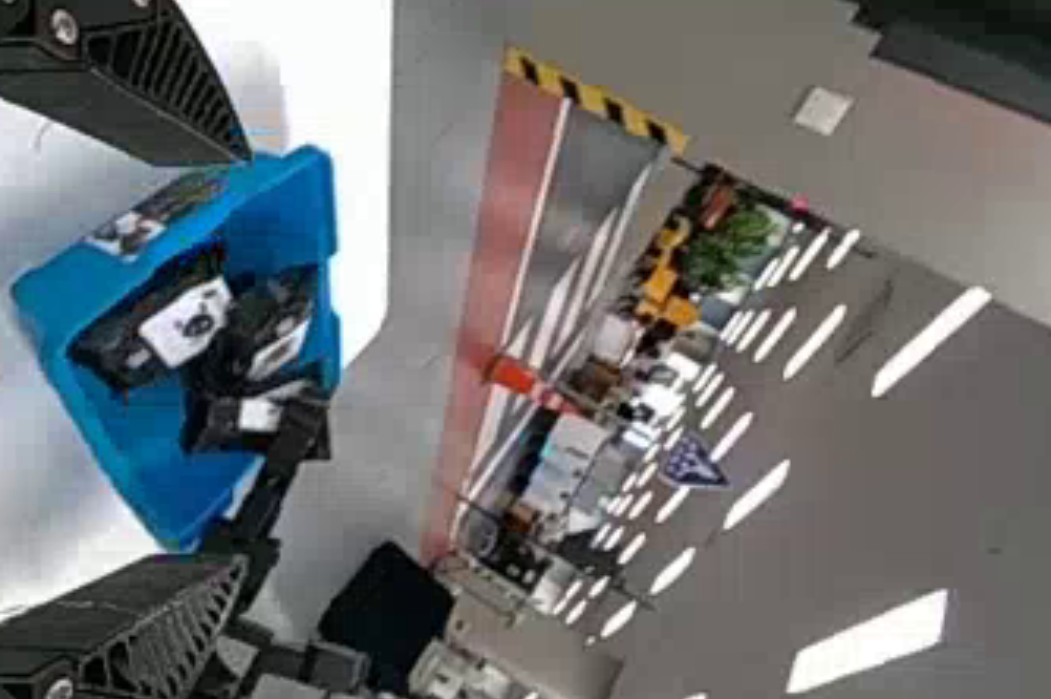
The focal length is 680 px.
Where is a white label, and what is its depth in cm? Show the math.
Pixel: (180, 329)
Opposite edges: (156, 350), (229, 295)
Apparent size = sqrt((229 - 156)^2 + (350 - 295)^2) = 91 px
Real size ≈ 6.3 cm
Distance from the camera = focal length * real size / apparent size = 680 * 6.3 / 91 = 47.1 cm
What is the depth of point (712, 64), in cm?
228.1
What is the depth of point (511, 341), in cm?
539.7
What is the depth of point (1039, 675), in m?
2.330
